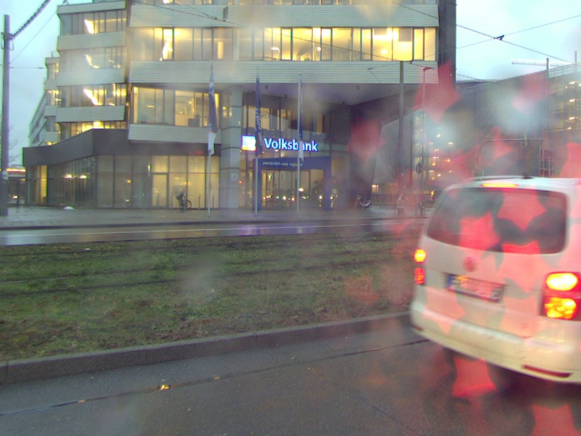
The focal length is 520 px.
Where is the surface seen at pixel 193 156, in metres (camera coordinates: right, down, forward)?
(-7.10, -4.33, 38.46)

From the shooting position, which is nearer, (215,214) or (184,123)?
(215,214)

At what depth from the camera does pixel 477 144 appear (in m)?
37.0

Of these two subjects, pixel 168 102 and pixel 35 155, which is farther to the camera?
pixel 35 155

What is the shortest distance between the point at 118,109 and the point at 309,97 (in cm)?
2269

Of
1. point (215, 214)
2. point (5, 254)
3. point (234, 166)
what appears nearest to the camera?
point (5, 254)

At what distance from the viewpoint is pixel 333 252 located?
1118cm

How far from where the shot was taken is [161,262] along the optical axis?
9.68m

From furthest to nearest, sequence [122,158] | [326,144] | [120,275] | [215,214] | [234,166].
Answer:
1. [326,144]
2. [122,158]
3. [234,166]
4. [215,214]
5. [120,275]

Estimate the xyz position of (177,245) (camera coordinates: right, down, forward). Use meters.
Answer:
(-2.83, 0.64, 13.24)

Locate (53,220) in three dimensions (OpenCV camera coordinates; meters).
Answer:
(-8.15, 0.06, 18.46)

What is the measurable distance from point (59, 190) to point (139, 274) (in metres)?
44.7

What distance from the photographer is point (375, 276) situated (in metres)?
7.82

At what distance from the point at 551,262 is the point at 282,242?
32.9ft

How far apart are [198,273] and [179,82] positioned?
99.0 ft

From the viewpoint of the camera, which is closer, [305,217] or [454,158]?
[305,217]

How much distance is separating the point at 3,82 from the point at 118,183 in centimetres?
1494

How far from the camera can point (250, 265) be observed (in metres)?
9.13

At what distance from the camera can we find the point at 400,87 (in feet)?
99.1

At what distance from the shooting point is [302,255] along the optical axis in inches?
418

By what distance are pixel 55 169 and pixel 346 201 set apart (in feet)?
94.1

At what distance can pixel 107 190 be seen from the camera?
3906cm

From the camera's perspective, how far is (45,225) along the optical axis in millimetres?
17624
